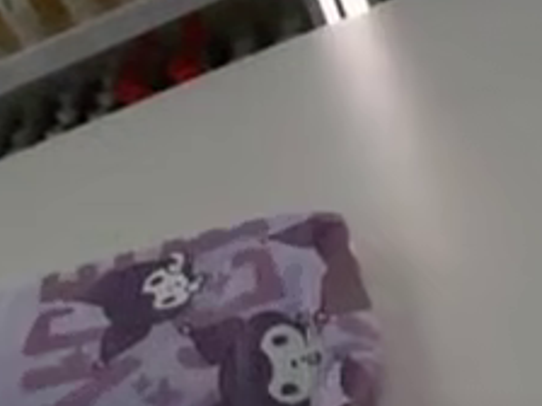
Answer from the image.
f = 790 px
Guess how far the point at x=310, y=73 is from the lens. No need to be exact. 45 centimeters
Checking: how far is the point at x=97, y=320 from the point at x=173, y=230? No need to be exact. 10 centimeters
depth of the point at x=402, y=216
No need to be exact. 31 centimeters
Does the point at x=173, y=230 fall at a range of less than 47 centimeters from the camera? yes
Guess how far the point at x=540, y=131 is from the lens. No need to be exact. 31 centimeters
